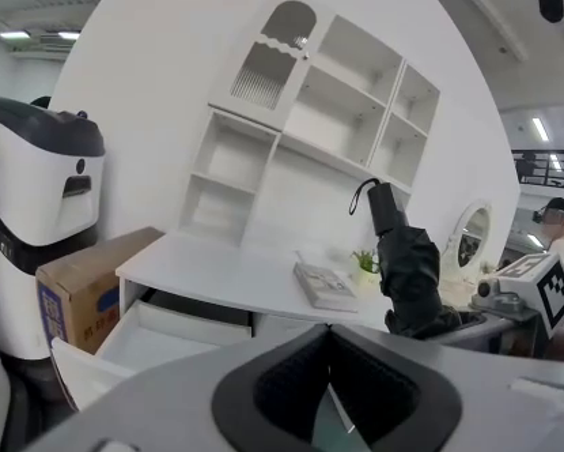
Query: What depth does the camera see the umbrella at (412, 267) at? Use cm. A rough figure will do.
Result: About 15 centimetres from the camera.
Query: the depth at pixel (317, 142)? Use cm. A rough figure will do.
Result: 106 centimetres or so.
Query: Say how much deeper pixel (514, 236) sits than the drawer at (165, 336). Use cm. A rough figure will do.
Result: It's 141 centimetres farther away.
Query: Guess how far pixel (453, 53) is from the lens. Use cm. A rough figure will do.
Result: 100 centimetres from the camera.
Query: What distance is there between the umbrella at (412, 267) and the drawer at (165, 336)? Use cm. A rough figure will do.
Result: Close to 69 centimetres.
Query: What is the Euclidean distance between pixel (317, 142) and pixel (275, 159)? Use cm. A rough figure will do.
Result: It's about 25 centimetres.
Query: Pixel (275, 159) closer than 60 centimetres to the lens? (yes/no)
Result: no
